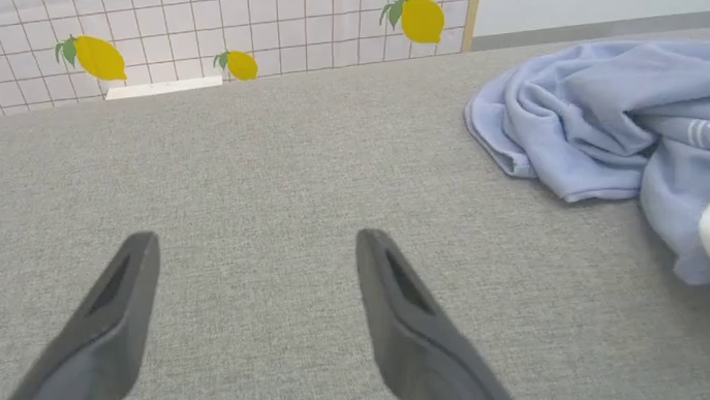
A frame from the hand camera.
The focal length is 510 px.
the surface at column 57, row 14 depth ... 77.4 centimeters
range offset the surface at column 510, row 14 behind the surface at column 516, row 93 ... 86.8 centimeters
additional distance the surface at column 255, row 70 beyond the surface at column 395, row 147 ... 59.4 centimeters
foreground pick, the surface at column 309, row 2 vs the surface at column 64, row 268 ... The surface at column 64, row 268
